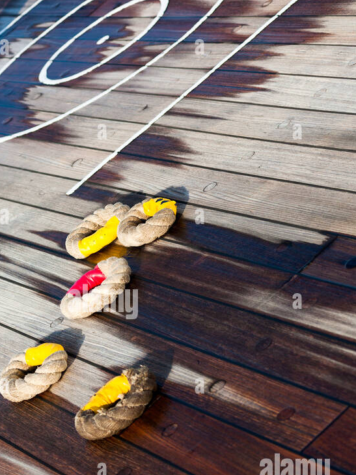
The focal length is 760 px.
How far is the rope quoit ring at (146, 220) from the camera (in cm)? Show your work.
Opposite edges: (117, 231), (176, 211)
Actual size ≈ 34.8 cm
Size in the image = √((176 − 117)² + (231 − 211)²) = 62 px
Depth = focal length × actual size ÷ size in the image = 760 × 34.8 ÷ 62 = 426.6 cm
